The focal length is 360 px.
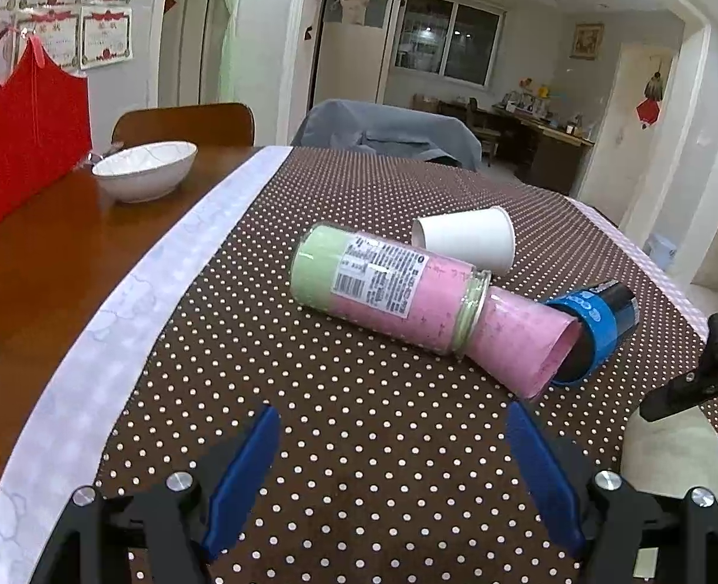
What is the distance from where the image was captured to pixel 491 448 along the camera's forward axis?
19.2 centimetres

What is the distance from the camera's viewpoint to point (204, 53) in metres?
1.691

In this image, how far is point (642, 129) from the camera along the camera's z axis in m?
2.608

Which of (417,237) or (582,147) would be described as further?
(582,147)

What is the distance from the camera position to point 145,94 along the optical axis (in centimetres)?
107.3

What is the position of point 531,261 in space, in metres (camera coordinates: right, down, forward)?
(0.209, -0.039, 0.407)

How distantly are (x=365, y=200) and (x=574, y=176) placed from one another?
13.064 ft

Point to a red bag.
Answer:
(6, 154)

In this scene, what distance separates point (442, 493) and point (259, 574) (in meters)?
0.103

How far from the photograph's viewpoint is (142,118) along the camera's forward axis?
0.772m

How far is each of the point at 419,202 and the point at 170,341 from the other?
0.391 meters

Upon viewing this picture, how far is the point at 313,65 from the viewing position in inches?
119.12

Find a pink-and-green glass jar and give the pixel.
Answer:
(388, 287)

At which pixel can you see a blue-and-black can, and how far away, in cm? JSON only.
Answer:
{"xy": [594, 331], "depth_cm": 20.7}

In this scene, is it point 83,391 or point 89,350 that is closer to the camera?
point 83,391

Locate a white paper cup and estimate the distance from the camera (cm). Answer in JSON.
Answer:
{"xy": [465, 240], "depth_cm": 31.6}

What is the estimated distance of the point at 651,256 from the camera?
7.788 ft

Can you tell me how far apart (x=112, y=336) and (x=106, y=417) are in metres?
0.076

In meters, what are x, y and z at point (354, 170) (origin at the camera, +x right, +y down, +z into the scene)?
(-0.010, -0.207, 0.596)

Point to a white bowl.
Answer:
[144,169]

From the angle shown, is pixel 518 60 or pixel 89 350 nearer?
pixel 89 350

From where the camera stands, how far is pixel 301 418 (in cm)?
20.0
